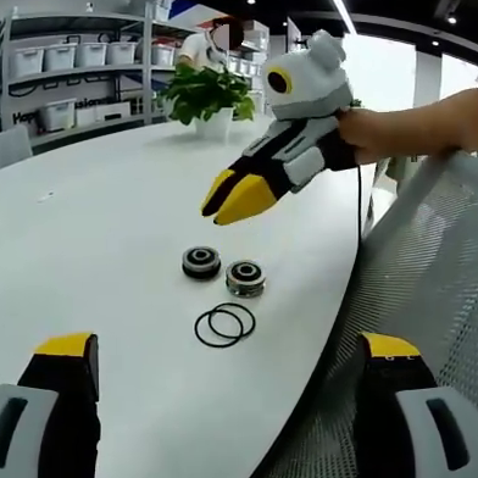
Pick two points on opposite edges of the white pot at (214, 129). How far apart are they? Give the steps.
Actual span: about 12.6 cm
Edge pixels: (196, 124), (229, 124)
Span in pixels = 229 - 196 = 33 px
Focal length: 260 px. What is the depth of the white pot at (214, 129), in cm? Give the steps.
Distance from the camera = focal length * actual span / span in pixels = 260 * 12.6 / 33 = 99.3 cm
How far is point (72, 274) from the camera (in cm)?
26.3
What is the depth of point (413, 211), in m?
0.27
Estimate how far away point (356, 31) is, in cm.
405.1
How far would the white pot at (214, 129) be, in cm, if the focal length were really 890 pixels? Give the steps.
Distance from the camera = focal length * actual span / span in pixels = 890 * 12.6 / 33 = 339.8 cm
